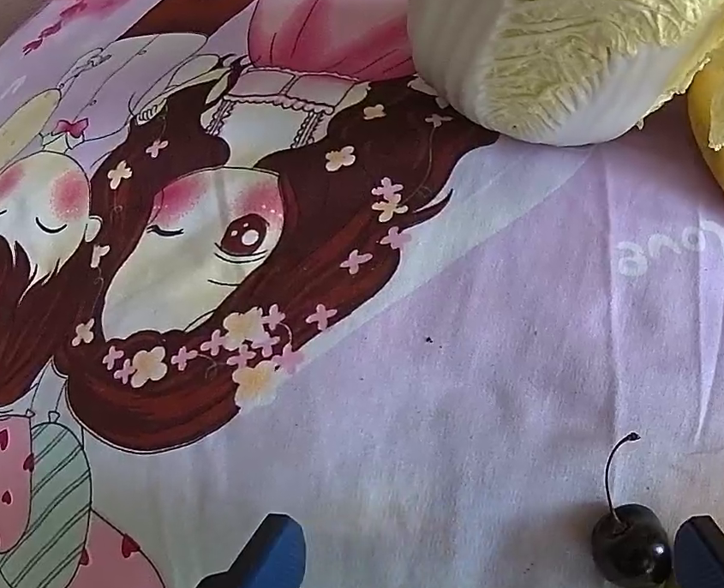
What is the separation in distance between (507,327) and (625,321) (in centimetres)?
4.3

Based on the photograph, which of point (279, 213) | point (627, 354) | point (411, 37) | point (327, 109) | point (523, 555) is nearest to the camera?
point (523, 555)

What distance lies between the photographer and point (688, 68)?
0.132m

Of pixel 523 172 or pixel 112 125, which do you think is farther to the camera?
pixel 112 125

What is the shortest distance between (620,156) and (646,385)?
0.101 meters

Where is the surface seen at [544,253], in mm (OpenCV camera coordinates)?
(66, -16, 184)

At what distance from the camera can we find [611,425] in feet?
0.504

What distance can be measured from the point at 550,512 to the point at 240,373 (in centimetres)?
11.6

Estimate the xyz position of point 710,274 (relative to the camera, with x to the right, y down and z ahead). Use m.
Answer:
(0.132, -0.012, 0.170)

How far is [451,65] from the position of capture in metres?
0.177

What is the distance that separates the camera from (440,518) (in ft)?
0.497

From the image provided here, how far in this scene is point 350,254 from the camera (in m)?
0.199

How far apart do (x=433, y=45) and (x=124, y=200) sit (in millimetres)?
153

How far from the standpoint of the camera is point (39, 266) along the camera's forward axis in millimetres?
228

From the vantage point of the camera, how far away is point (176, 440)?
0.583ft

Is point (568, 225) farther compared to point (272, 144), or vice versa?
point (272, 144)

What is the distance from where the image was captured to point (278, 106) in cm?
23.6
